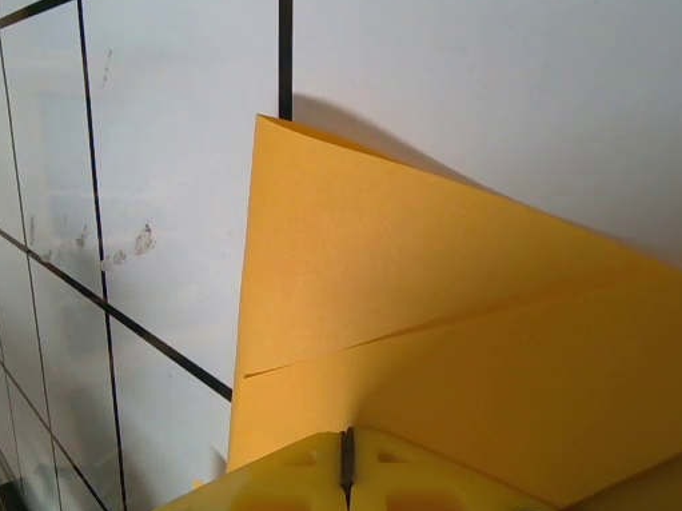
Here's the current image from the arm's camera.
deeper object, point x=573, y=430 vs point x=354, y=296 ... point x=354, y=296
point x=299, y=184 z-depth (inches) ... 3.6
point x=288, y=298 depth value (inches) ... 3.9
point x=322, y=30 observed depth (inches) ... 3.4
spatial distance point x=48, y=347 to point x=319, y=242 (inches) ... 8.5
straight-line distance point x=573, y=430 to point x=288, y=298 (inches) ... 2.1
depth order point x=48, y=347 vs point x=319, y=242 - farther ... point x=48, y=347
